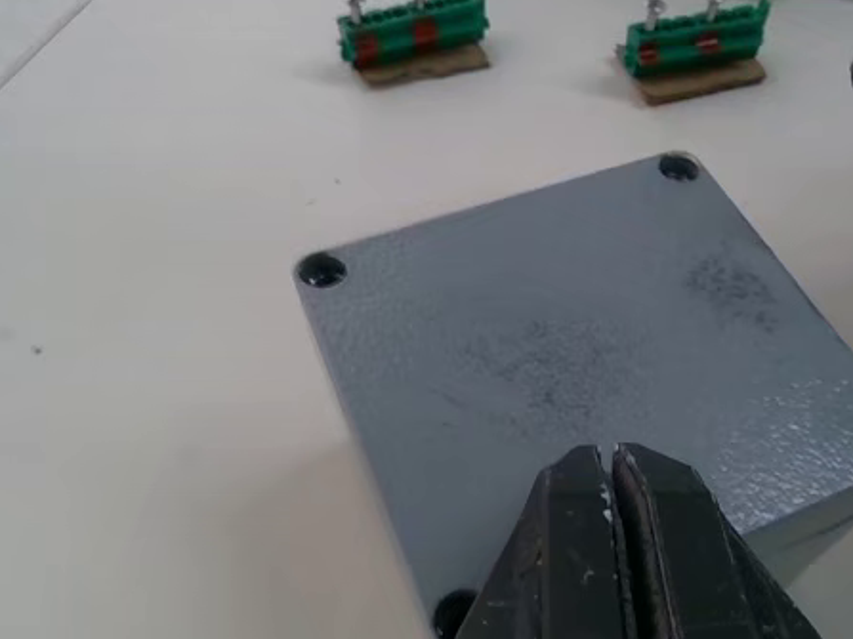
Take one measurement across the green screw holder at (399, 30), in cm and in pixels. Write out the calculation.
True span ~ 4.8 cm
Edges: (341, 46), (485, 9)
Apparent span = sqrt((485 - 341)**2 + (46 - 9)**2) = 149 px
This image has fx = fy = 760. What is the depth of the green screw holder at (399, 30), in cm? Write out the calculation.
Distance = focal length * true span / apparent span = 760 * 4.8 / 149 = 24.5 cm
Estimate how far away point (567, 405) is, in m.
0.112
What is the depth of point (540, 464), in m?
0.107
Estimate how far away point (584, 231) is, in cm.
13.0
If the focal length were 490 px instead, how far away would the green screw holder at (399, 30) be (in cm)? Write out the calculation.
Distance = focal length * true span / apparent span = 490 * 4.8 / 149 = 15.8 cm
